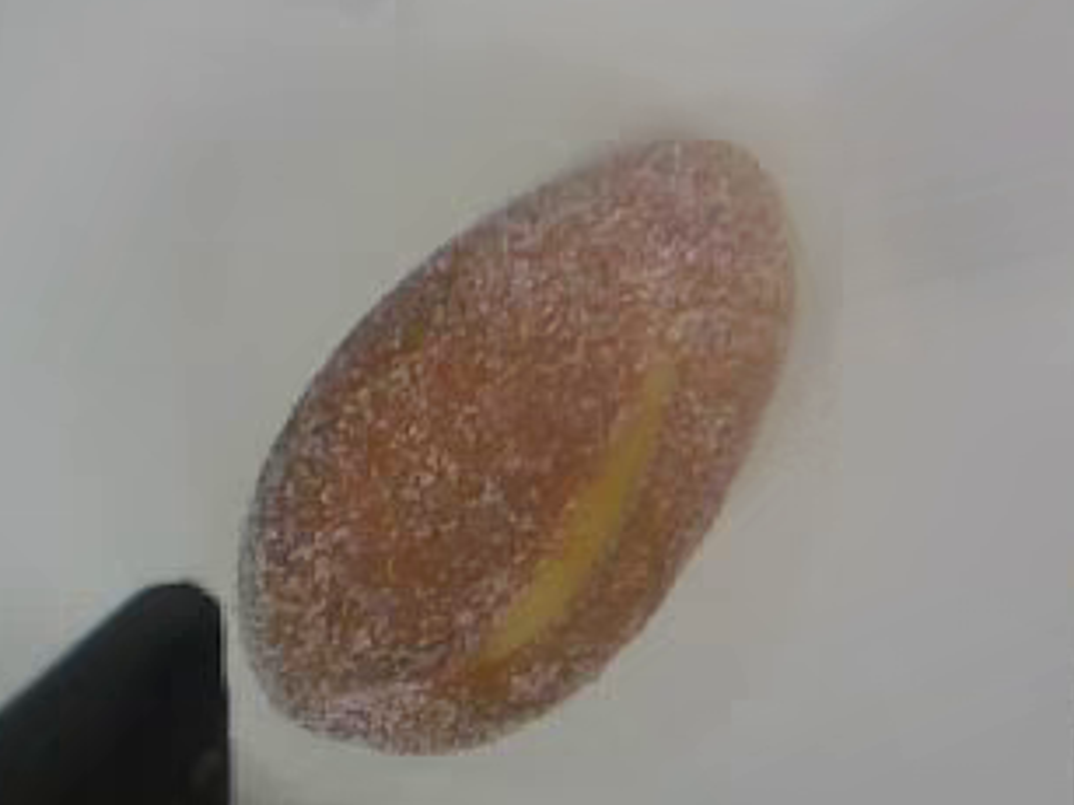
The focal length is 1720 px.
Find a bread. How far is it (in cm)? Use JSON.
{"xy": [516, 449], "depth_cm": 23.9}
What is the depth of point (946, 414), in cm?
29.0
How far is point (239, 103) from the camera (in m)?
0.307
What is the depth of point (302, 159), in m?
0.306
